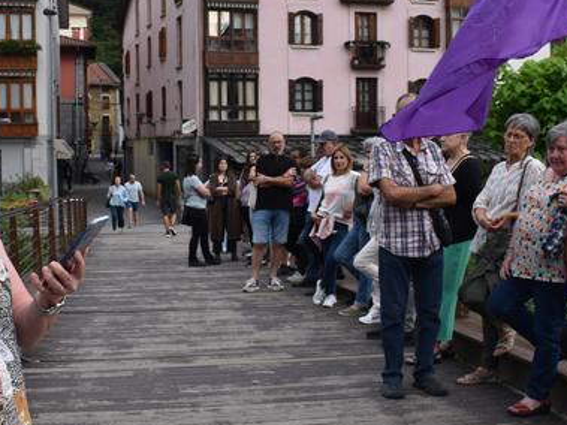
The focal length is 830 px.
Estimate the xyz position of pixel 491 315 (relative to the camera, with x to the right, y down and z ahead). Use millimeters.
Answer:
(1446, 711, 5951)

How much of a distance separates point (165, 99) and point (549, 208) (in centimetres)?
4019

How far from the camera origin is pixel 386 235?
238 inches

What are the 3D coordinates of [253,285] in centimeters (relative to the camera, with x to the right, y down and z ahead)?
(-40, 95, 1091)

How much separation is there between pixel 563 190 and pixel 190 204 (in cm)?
934

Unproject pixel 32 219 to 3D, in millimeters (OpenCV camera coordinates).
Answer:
(-2730, 76, 8868)

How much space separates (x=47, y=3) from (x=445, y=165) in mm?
37523

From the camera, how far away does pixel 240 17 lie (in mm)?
37798

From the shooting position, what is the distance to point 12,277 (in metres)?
2.47

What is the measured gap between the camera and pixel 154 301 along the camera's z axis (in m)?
10.2

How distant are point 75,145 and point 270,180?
5659 centimetres

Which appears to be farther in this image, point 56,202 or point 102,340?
point 56,202

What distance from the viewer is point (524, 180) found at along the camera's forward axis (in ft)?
19.0

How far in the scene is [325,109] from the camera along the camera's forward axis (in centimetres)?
3930

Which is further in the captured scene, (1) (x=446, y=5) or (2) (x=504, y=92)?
(1) (x=446, y=5)

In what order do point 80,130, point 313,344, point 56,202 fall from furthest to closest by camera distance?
1. point 80,130
2. point 56,202
3. point 313,344

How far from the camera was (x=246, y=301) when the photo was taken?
10.2 metres

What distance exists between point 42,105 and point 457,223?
119 feet

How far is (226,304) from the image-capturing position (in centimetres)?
994

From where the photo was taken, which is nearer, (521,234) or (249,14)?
(521,234)

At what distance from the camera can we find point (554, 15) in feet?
16.4

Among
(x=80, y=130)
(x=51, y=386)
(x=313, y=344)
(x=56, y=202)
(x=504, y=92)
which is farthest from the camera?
(x=80, y=130)

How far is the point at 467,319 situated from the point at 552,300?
233cm
